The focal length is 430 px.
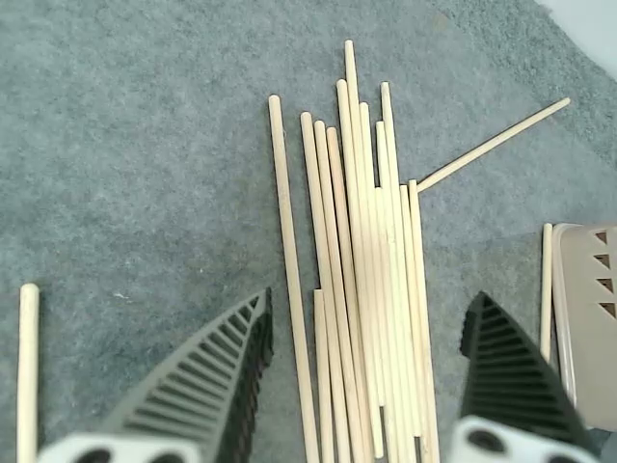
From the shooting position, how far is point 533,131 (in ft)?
1.072

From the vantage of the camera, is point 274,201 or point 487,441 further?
point 274,201

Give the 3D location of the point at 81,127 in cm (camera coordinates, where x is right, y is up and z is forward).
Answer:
(-8.9, 4.2, 17.3)

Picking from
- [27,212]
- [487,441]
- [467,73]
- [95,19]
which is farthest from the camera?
[467,73]

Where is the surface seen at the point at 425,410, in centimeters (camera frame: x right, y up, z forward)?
(6.4, -9.6, 23.7)

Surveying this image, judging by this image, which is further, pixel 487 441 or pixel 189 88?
pixel 189 88

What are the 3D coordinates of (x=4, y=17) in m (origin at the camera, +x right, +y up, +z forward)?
(-0.116, 0.082, 0.164)

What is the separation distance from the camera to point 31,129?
164 mm

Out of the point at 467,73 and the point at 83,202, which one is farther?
the point at 467,73

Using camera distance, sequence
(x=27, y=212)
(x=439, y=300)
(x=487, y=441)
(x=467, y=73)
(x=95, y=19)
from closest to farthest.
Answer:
(x=487, y=441) → (x=27, y=212) → (x=95, y=19) → (x=439, y=300) → (x=467, y=73)

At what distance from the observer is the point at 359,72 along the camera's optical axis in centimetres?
24.9

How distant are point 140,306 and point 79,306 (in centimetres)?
2.1

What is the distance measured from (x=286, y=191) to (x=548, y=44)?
0.284 m

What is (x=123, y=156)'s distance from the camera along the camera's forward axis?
0.179 m

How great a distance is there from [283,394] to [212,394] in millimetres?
121

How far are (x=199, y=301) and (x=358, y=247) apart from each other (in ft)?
0.282

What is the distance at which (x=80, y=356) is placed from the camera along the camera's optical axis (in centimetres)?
16.2

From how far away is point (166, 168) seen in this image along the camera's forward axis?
0.187 meters

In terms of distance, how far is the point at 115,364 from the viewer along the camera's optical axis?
0.548 feet

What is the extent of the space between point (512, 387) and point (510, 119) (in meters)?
0.272

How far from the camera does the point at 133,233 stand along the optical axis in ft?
0.581

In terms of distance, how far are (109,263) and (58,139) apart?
0.169 feet

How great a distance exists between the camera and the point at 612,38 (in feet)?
1.206
